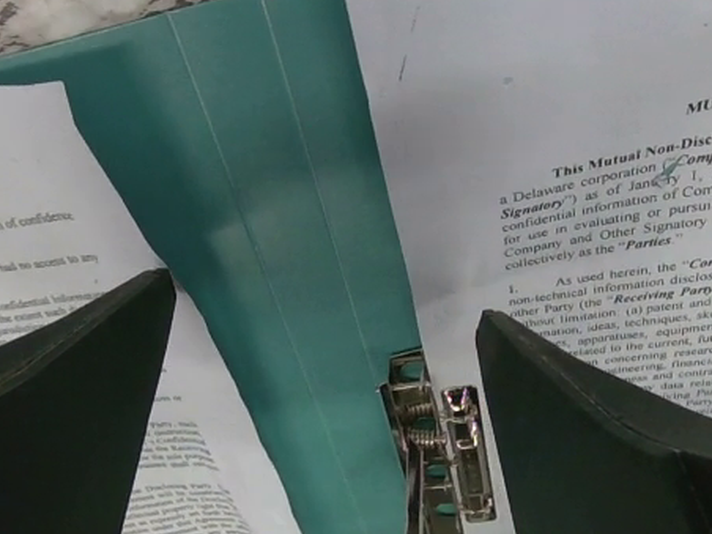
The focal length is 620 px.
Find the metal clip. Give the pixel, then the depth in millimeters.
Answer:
(438,454), 201 millimeters

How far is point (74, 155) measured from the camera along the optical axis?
0.488 ft

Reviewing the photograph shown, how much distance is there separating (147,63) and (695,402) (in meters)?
0.184

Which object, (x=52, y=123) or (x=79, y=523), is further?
(x=52, y=123)

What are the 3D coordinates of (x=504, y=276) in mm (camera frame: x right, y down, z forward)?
(40, 2, 167)

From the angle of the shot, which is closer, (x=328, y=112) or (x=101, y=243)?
(x=328, y=112)

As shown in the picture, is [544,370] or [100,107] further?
[100,107]

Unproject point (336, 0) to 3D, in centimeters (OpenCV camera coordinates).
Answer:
(-0.4, -5.6, 12.8)

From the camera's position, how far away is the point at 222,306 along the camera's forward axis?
0.175 metres

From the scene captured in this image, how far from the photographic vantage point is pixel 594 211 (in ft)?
0.509

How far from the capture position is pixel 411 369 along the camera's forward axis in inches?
7.36

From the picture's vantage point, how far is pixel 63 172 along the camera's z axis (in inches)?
5.97

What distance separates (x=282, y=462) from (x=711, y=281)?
144 millimetres

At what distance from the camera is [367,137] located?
145mm

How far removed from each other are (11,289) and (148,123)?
0.069 m

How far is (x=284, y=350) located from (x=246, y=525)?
0.300 ft

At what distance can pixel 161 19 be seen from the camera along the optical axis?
5.14 inches

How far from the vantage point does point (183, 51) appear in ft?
0.441
